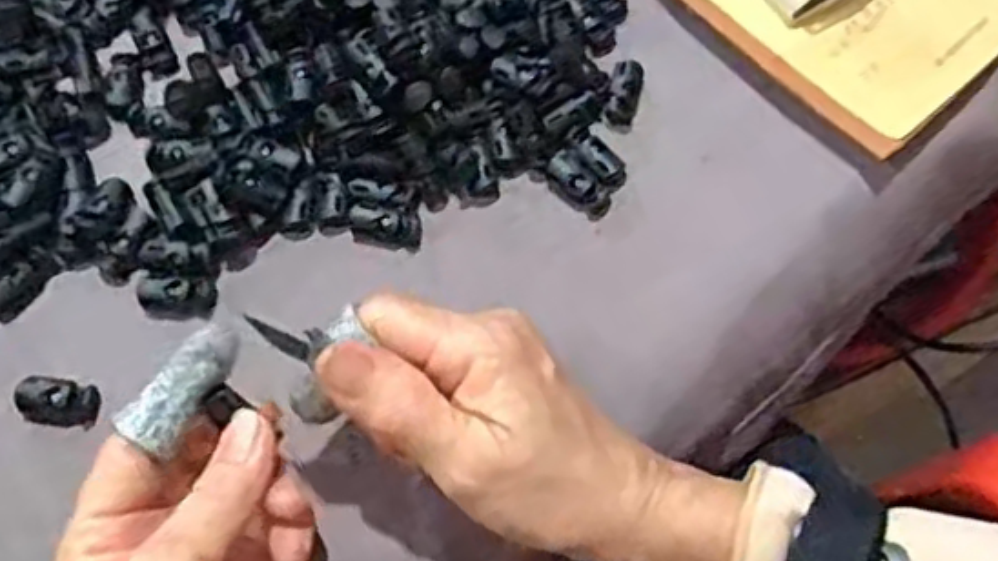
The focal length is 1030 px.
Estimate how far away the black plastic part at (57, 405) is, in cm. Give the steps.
Opposite edges: (13, 398), (101, 408)
Real span ≈ 3.3 cm
Span in pixels = √((101 - 13)² + (408 - 398)²) = 89 px
Depth = focal length × real span / span in pixels = 1030 × 3.3 / 89 = 38.2 cm
